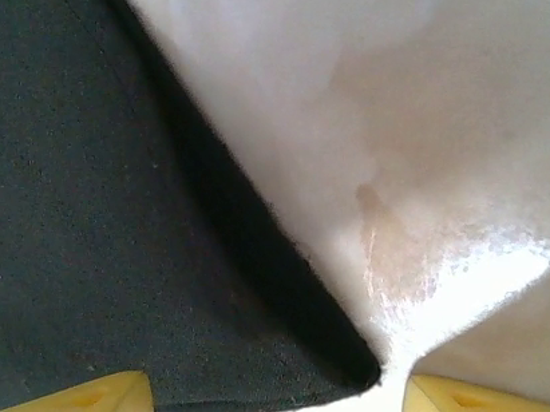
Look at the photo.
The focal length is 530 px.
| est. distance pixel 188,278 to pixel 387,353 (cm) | 4 |
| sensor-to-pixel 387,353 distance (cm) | 9 |
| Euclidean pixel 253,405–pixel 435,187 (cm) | 7 |
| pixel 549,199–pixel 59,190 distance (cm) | 10 |
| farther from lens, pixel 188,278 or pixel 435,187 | pixel 188,278 |
